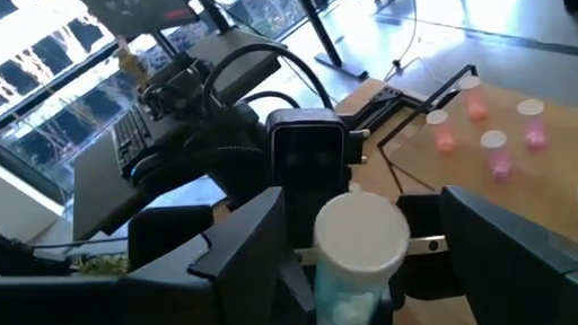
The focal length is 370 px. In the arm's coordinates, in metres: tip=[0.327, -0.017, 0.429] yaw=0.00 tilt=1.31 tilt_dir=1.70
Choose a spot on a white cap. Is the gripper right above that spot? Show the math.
White cap: pixel (360, 230)
Where the gripper would land: (369, 200)
Gap right in the picture ≈ -0.002 m
Gap up in the picture ≈ -0.013 m
Picture right, in the arm's axes = (cos(yaw), sin(yaw)) = (cos(0.00), sin(0.00)) = (1.000, 0.000)
Picture up, in the arm's axes = (-sin(yaw), cos(yaw)) = (0.000, 1.000)
Move = gap right * picture right + gap up * picture up = -0.002 * (1.000, 0.000) + (-0.013) * (0.000, 1.000) = (-0.002, -0.013) m
New position = tip + move = (0.327, -0.017) + (-0.002, -0.013) = (0.325, -0.030) m
Length of the move = sqrt((-0.002)^2 + (-0.013)^2) = 0.013 m
Lined up (within 0.02 m)? 0.013 < 0.02, so yes
